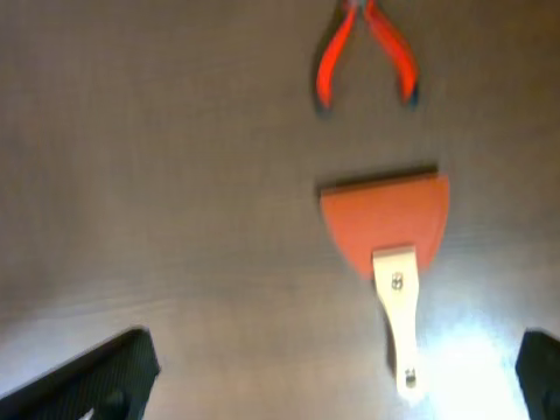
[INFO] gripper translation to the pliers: right: 39 millimeters / up: 71 millimeters / forward: 230 millimeters
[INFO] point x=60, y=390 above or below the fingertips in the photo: below
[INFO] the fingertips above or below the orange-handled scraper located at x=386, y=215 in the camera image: below
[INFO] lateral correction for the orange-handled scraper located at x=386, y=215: right
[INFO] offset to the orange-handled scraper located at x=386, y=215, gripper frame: right: 40 millimeters / down: 55 millimeters / forward: 192 millimeters
